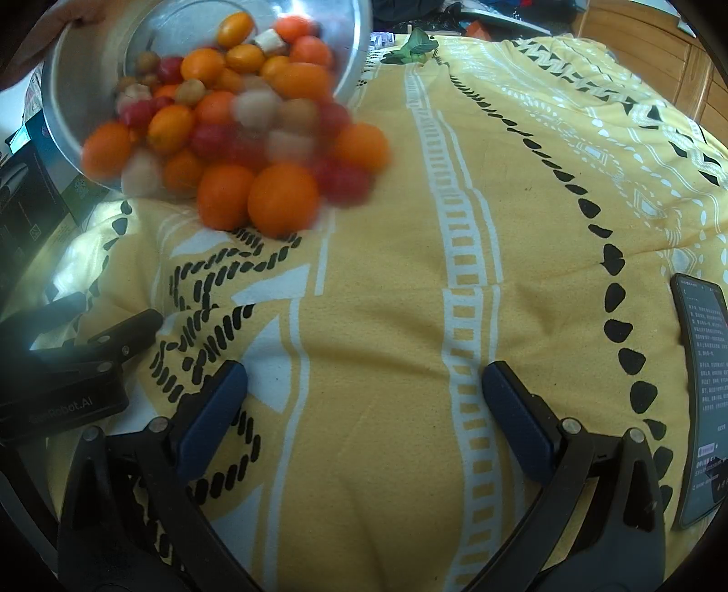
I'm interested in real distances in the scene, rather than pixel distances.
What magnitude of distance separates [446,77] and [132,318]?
1.529 ft

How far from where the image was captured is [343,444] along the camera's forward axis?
8.2 centimetres

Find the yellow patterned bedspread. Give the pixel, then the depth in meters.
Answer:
(387,318), 0.106 meters

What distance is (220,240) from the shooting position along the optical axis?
13.4 cm

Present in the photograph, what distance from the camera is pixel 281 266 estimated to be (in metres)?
0.124

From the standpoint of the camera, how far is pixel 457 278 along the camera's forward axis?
116 millimetres

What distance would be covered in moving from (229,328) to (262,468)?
0.188 feet

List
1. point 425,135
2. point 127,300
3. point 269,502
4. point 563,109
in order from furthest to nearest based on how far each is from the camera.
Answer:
point 563,109 → point 425,135 → point 127,300 → point 269,502

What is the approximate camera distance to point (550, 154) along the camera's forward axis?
0.556 feet

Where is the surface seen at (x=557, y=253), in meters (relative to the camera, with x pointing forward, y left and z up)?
(0.112, -0.098, 0.018)

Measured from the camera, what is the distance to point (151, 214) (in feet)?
0.499

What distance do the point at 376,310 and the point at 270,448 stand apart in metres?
0.064

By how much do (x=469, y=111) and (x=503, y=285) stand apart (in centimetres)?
23.8

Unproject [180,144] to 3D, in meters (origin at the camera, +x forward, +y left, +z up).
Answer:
(0.127, 0.108, 0.088)

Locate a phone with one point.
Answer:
[705,387]

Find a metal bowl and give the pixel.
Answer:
(91, 68)

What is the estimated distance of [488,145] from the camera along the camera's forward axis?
6.83 inches

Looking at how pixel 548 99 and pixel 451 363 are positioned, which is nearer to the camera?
pixel 451 363

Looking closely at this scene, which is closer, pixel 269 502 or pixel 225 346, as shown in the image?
pixel 269 502

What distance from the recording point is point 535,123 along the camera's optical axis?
0.729 feet
